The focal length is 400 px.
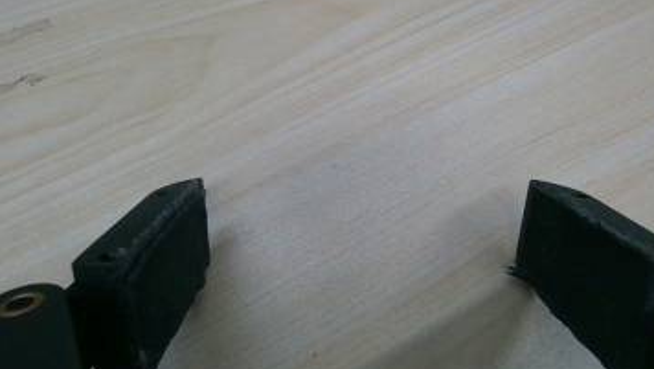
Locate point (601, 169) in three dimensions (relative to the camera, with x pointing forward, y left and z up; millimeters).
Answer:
(134, -94, 5)

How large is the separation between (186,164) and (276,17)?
0.076 meters

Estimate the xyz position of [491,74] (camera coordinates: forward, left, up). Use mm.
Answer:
(153, -64, 43)

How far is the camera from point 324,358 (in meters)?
0.114

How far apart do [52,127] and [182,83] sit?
50 mm

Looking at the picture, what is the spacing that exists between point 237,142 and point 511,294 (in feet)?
0.336

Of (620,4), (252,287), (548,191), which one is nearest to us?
(548,191)

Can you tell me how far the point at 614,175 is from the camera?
0.438 ft

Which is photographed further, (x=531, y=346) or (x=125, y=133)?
(x=125, y=133)

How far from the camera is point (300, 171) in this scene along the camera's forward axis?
137 millimetres

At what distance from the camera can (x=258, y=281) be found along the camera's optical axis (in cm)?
12.3

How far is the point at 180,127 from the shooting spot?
0.146 metres

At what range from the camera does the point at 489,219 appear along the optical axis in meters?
0.131

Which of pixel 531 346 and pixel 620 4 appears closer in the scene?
pixel 531 346

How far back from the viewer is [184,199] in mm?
89

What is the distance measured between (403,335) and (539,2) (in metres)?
0.150

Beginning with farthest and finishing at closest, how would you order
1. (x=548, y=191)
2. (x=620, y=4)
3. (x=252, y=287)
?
(x=620, y=4) → (x=252, y=287) → (x=548, y=191)

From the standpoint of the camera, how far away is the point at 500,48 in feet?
0.520

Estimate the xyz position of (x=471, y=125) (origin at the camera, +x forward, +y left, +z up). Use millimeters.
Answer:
(144, -52, 21)

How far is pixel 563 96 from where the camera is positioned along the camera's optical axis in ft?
0.484

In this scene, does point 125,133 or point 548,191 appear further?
point 125,133

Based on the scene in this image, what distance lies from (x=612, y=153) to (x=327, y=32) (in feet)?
0.380

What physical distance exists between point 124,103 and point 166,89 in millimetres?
17
